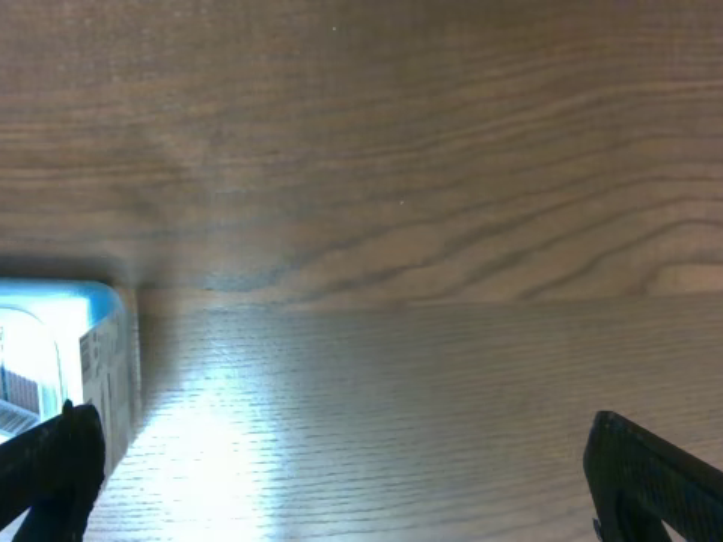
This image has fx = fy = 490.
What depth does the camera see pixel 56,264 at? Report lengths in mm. That's 271 millimeters.
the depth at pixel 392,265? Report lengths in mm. Looks like 286 millimeters.
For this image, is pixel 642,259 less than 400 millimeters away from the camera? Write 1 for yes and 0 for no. 1
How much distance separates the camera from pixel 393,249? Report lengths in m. Roughly 0.284 meters.
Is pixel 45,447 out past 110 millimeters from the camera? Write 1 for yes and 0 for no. 0
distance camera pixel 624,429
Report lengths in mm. 86 millimeters from the camera.
